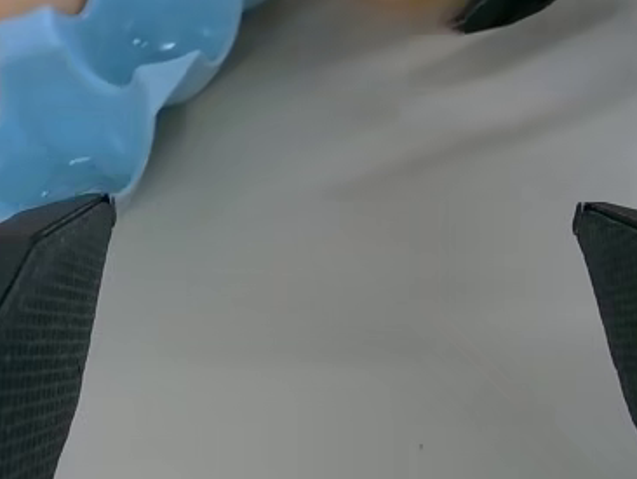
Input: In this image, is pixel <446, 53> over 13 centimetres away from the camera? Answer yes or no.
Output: yes
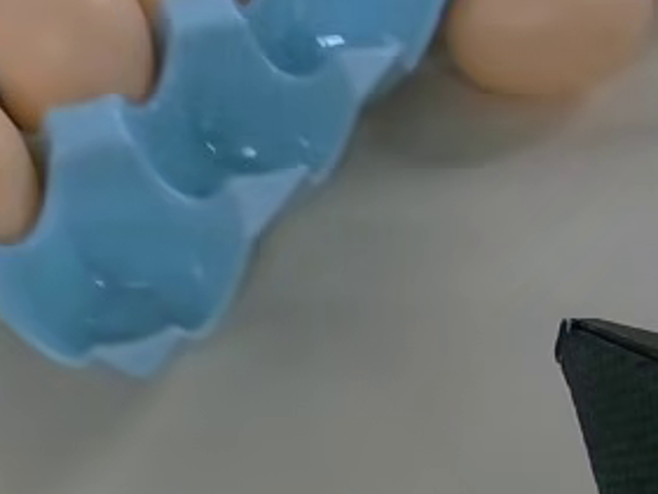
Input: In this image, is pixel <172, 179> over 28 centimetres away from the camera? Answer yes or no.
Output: no
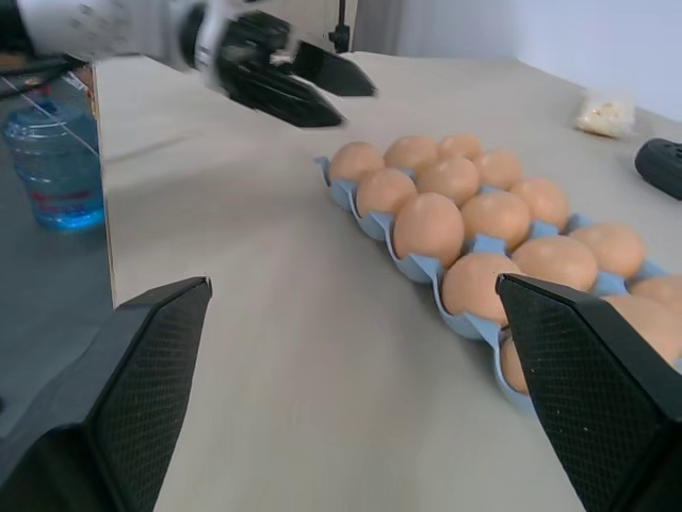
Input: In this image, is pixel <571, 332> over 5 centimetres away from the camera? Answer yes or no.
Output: yes
